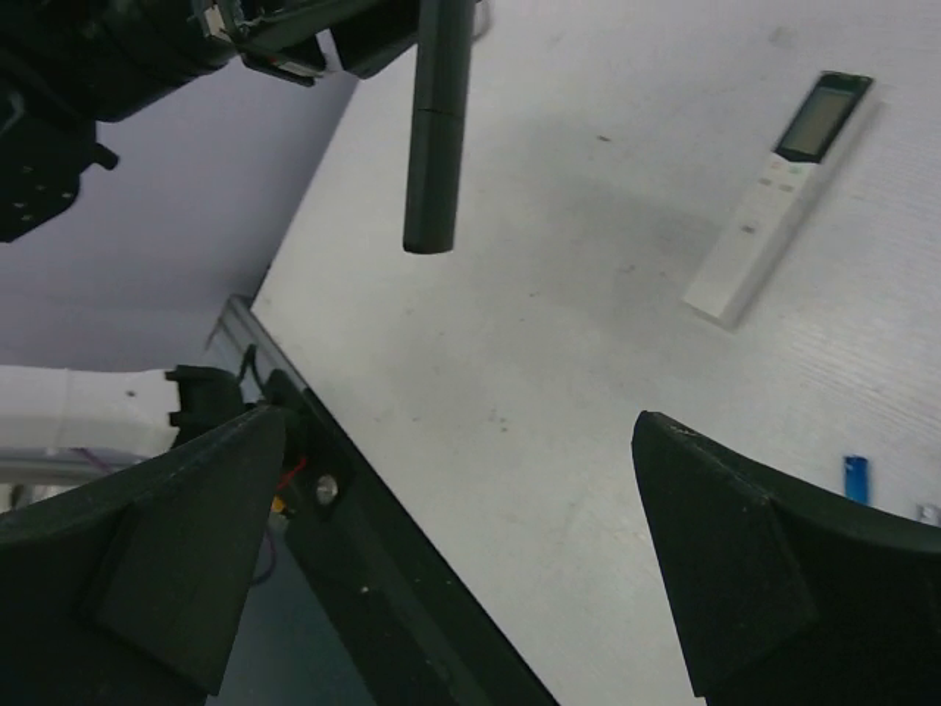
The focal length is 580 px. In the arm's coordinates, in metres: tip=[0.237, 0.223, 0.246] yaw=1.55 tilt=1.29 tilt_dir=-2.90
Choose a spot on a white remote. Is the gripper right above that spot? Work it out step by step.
White remote: pixel (834, 111)
Spot straight below the gripper: (750, 487)
Gap right in the image: about 0.080 m
Gap up in the image: about 0.196 m
Image right, in the arm's axes = (cos(yaw), sin(yaw)) = (cos(1.55), sin(1.55)) = (0.021, 1.000)
Image up, in the arm's axes = (-sin(yaw), cos(yaw)) = (-1.000, 0.021)
Move = gap right * image right + gap up * image up = 0.080 * (0.021, 1.000) + 0.196 * (-1.000, 0.021) = (-0.194, 0.084) m
New position = tip + move = (0.237, 0.223) + (-0.194, 0.084) = (0.043, 0.307) m
Distance to move = sqrt((-0.194)^2 + 0.084^2) = 0.211 m
Lined up (within 0.02 m)? 0.211 >= 0.02, so no
